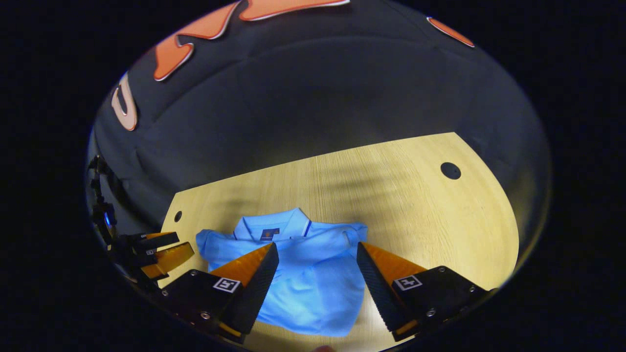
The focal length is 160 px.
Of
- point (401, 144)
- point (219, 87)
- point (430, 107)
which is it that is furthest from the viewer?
point (401, 144)

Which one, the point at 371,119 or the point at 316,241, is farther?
the point at 371,119

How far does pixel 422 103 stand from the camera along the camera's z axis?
22.0cm

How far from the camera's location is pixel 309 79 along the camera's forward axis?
19.6 centimetres

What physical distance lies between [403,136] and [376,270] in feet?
1.140

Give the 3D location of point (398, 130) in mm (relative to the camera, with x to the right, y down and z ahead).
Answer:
(191, -128, 302)

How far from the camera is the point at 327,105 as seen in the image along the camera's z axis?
24.5 cm

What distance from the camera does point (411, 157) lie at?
11.60 inches

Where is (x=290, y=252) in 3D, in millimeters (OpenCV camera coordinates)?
(-37, 132, 228)

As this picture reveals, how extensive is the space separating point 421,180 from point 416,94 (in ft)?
0.624

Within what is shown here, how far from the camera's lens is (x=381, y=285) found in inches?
2.83

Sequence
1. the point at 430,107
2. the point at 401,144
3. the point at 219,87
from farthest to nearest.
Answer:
1. the point at 401,144
2. the point at 430,107
3. the point at 219,87

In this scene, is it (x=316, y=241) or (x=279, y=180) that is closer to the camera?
(x=316, y=241)

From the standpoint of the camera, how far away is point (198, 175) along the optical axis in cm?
40.8

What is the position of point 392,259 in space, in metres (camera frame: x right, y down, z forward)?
(0.063, 0.072, 0.098)

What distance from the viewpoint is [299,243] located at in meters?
0.236

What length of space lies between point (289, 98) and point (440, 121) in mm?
347

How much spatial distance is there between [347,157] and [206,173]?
0.411 metres

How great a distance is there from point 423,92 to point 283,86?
255 millimetres

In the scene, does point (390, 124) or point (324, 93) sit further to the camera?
point (390, 124)

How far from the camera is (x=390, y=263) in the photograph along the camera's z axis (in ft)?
0.306

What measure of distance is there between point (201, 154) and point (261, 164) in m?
0.170

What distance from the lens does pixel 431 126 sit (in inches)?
10.98
